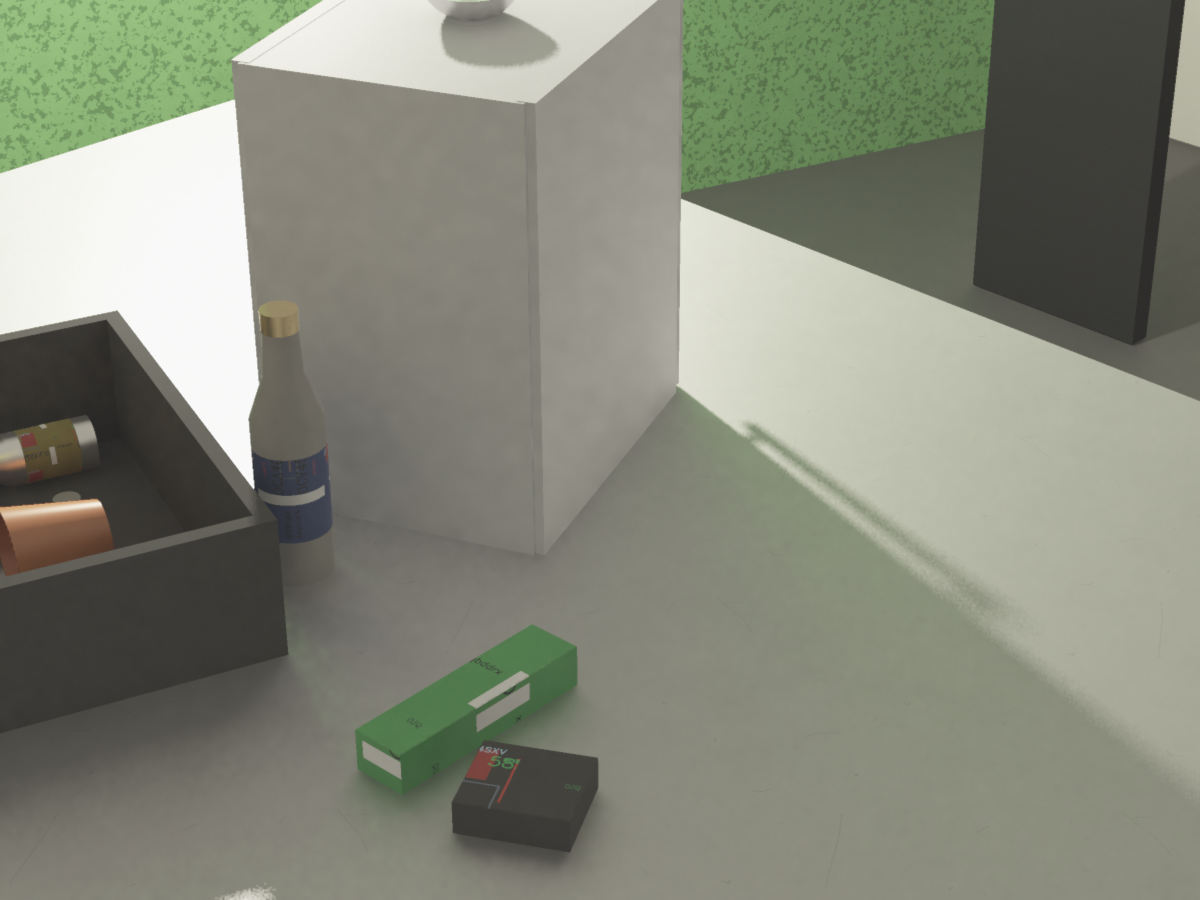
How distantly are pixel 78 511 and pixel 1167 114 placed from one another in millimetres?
2520

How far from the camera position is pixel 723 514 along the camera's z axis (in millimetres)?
2019

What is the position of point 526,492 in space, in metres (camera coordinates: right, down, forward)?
(-0.059, 0.034, 1.937)

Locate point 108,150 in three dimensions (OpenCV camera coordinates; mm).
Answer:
(-557, -339, 2732)

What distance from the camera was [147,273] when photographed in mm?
2443

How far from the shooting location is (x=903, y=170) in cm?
481.7

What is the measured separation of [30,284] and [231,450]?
0.42m

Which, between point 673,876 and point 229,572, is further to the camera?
point 229,572

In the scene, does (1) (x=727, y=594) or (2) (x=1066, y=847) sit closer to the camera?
(2) (x=1066, y=847)

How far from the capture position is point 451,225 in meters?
1.85

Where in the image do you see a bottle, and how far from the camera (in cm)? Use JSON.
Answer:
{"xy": [292, 450], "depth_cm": 186.5}

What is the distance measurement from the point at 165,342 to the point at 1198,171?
3.00m

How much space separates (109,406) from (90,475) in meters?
0.07

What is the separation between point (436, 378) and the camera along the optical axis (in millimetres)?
1919

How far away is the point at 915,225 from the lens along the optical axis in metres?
4.58

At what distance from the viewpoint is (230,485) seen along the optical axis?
1826 millimetres

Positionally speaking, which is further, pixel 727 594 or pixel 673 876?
pixel 727 594

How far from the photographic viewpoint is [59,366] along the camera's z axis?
2076mm
